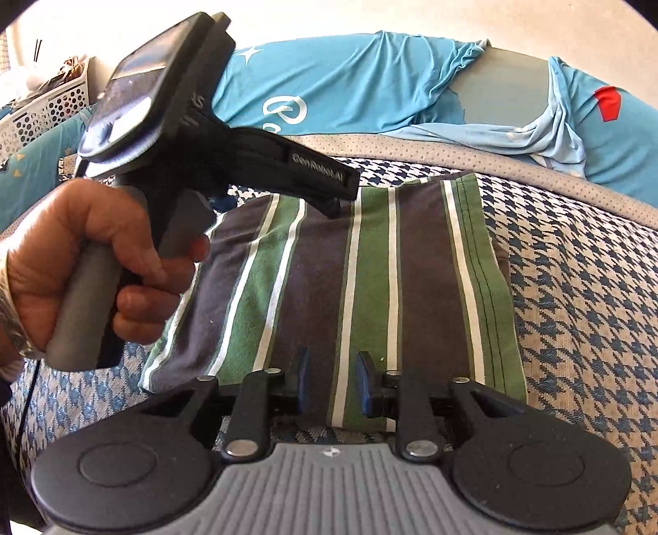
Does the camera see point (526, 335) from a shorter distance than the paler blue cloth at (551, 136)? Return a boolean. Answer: True
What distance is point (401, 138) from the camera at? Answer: 35.3 centimetres.
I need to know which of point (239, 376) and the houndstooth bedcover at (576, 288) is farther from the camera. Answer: The houndstooth bedcover at (576, 288).
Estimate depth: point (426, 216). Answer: 22.7 centimetres.
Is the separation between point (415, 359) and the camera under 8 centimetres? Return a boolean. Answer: False
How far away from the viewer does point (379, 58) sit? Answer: 31.9 centimetres.
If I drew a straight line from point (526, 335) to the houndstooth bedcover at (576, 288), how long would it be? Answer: 7.7 centimetres.
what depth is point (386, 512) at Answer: 4.0 centimetres.
